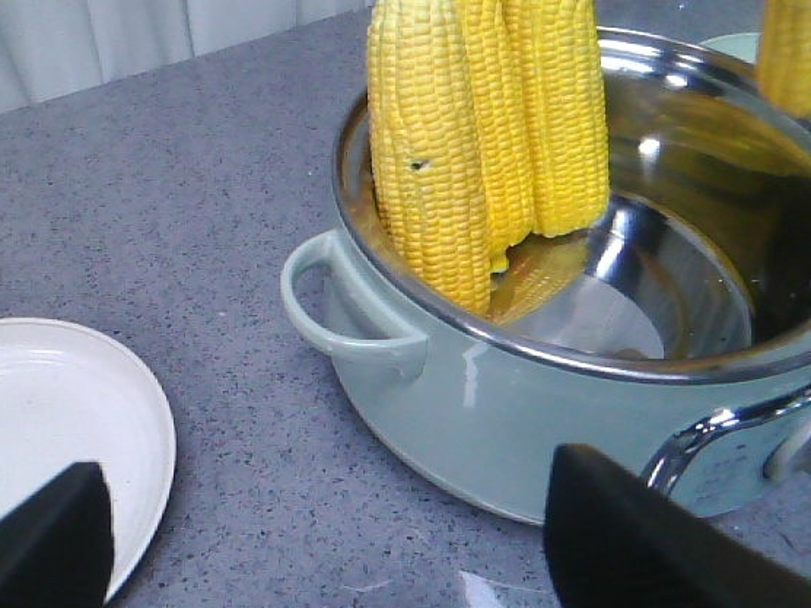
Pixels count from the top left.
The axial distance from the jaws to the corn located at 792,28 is 13.3 cm.
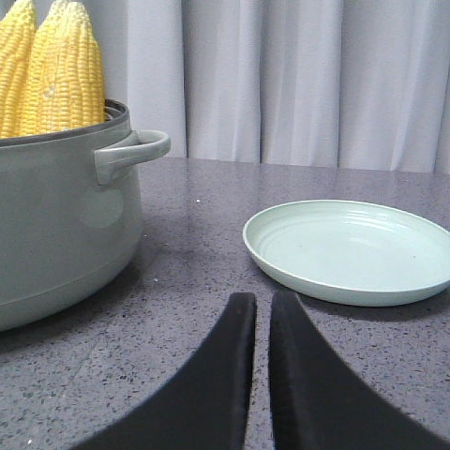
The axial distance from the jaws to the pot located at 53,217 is 17.2 cm.
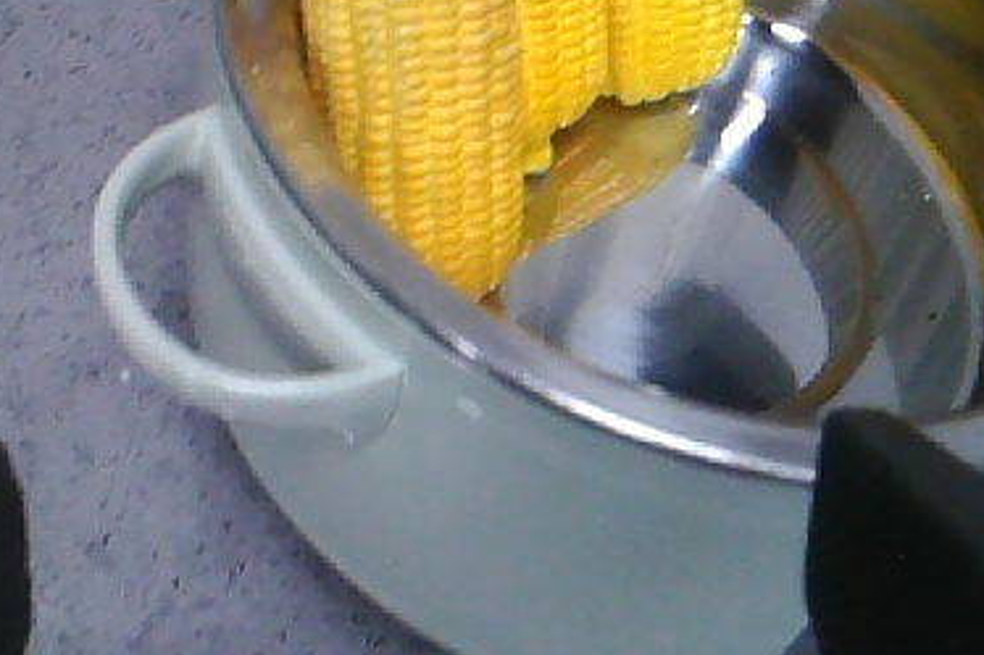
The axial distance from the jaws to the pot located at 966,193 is 23.5 cm.
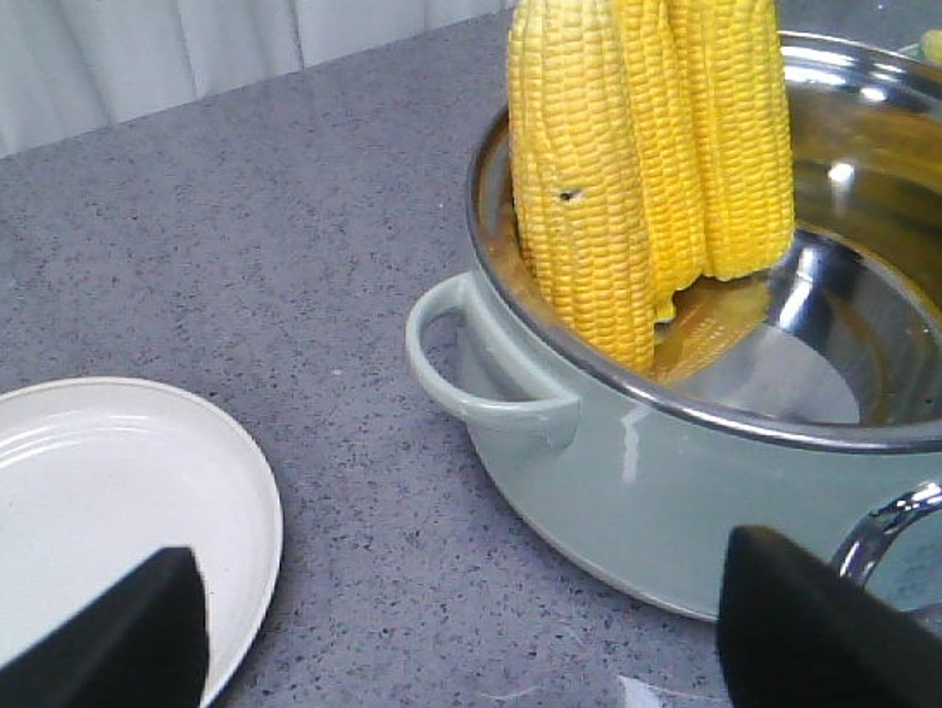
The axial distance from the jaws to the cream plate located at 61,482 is 25.3 cm.
